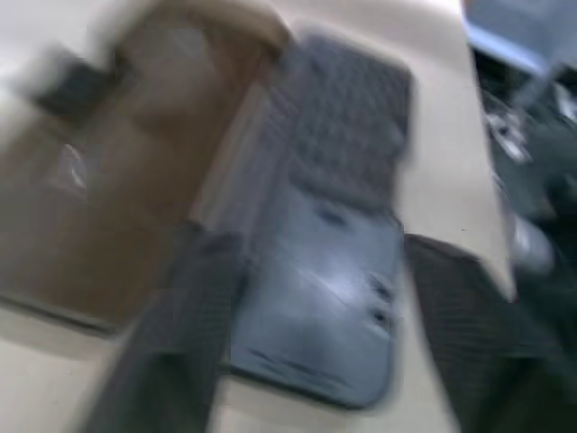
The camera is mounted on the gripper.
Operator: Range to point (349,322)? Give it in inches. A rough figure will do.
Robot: 5
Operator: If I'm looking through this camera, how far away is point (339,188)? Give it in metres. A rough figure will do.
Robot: 0.17
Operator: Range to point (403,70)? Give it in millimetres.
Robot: 248
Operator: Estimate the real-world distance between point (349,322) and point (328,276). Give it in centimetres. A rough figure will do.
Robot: 2
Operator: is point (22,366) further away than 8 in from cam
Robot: nope
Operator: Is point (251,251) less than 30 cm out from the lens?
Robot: yep
